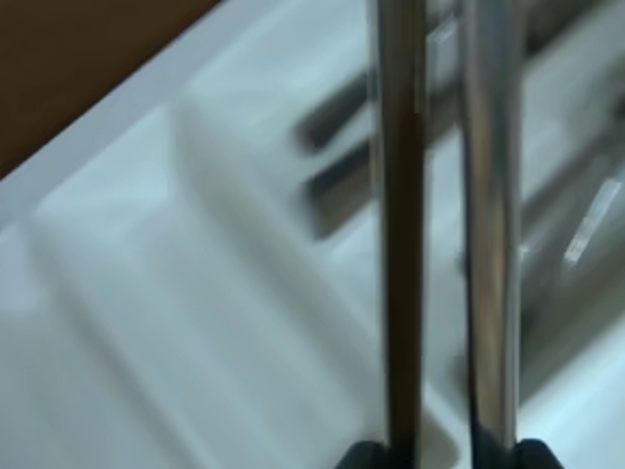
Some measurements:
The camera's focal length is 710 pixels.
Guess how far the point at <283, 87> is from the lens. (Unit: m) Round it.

roughly 0.36 metres

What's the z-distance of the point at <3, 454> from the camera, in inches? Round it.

roughly 14 inches

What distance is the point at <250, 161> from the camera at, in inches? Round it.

roughly 14 inches

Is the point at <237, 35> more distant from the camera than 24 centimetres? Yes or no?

yes

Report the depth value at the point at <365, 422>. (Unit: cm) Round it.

roughly 32 centimetres

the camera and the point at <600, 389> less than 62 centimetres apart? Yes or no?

yes

